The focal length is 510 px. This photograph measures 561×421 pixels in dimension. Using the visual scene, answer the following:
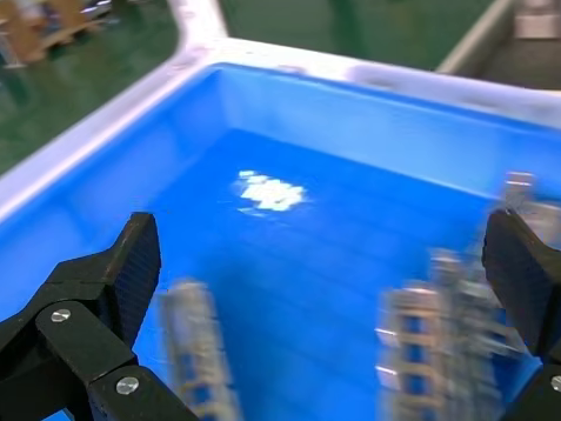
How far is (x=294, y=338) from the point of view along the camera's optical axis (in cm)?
35.1

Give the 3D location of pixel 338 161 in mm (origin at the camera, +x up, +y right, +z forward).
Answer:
(46, 54, 482)

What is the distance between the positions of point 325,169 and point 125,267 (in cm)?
36.0

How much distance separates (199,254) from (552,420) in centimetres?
36.0

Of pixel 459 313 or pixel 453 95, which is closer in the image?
pixel 459 313

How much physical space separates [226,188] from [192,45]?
11.50 inches

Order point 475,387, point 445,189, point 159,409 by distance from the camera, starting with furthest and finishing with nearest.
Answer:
point 445,189
point 475,387
point 159,409

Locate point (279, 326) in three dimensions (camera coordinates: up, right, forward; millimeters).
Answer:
(-81, -1, 360)

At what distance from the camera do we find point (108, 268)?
0.125 metres

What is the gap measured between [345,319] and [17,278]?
245 millimetres

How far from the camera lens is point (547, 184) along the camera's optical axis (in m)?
0.379

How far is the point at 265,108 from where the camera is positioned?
0.507 m

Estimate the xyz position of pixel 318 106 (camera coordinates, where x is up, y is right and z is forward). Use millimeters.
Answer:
(96, 35, 469)

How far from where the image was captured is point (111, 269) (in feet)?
0.409

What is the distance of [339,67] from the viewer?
0.582 metres

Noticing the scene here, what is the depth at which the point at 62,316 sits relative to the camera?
106 millimetres

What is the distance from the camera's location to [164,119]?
1.545 ft

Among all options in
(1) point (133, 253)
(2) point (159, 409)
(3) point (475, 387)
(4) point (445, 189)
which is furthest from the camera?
(4) point (445, 189)

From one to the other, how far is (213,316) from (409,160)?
8.45 inches

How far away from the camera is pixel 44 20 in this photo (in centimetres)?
475.0

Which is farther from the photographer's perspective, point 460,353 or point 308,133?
point 308,133

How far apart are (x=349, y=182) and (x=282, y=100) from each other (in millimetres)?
104

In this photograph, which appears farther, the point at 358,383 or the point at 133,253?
the point at 358,383
